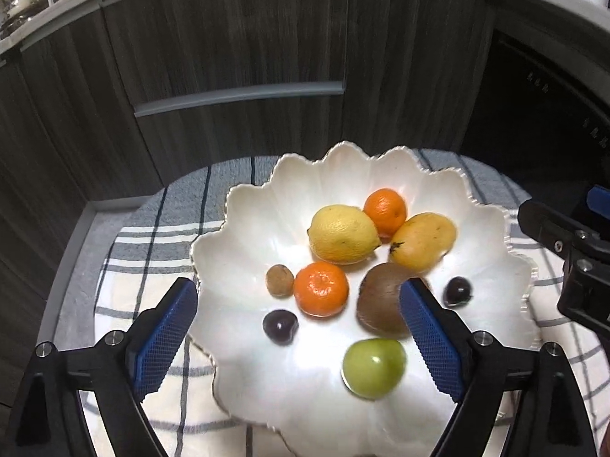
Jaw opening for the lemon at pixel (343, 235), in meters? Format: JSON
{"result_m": 0.058}

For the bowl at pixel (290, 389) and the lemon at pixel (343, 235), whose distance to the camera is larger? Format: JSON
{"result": "lemon"}

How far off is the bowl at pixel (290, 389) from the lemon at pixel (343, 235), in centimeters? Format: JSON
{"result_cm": 13.2}

